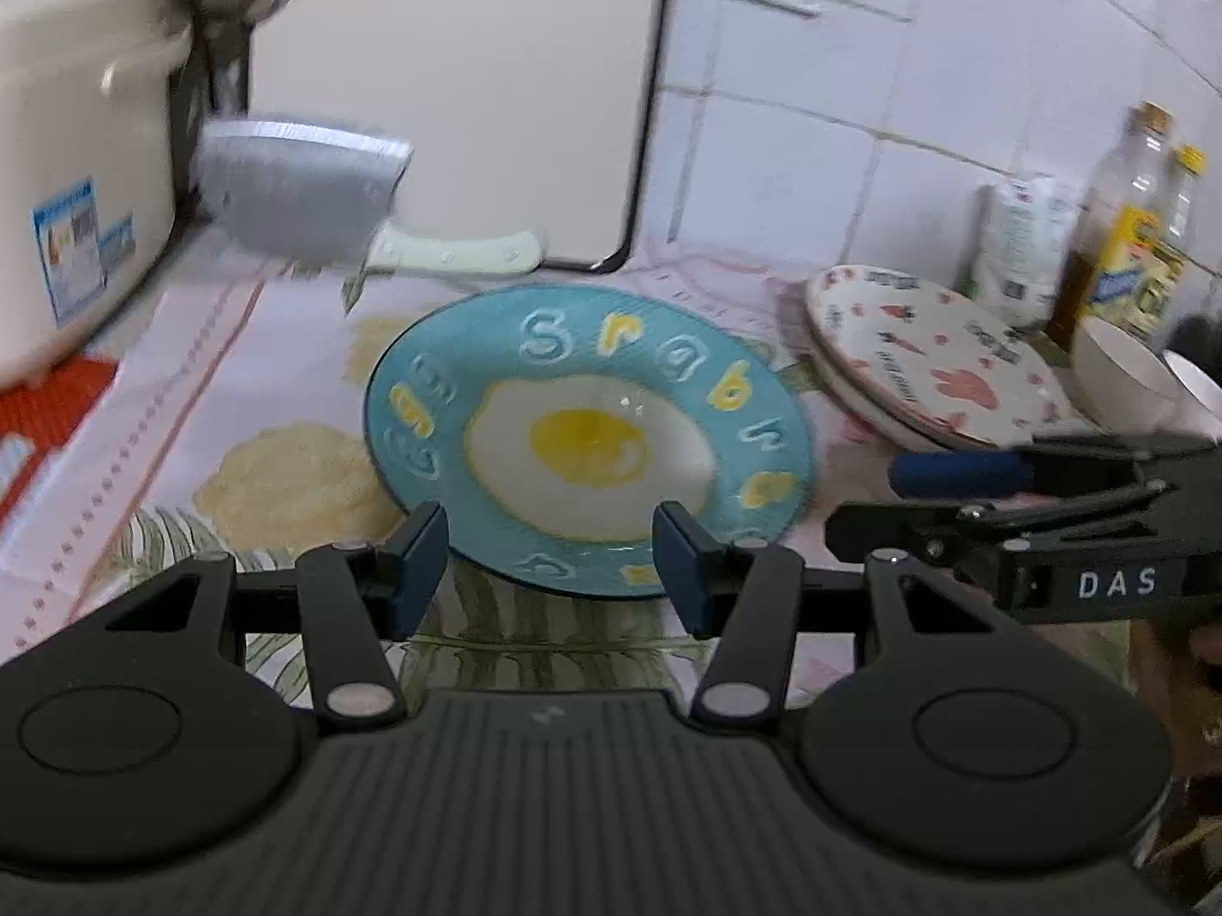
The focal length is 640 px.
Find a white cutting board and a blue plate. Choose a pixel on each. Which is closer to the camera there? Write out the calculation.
White cutting board: pixel (472, 8), depth ≈ 35.3 cm
Blue plate: pixel (548, 411), depth ≈ 30.6 cm
Compare the depths: 30.6 < 35.3
Closer to the camera: blue plate
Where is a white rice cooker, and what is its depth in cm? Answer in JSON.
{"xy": [24, 222], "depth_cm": 22.8}
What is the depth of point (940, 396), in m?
0.338
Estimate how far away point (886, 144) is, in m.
0.429
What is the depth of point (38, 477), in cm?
22.9
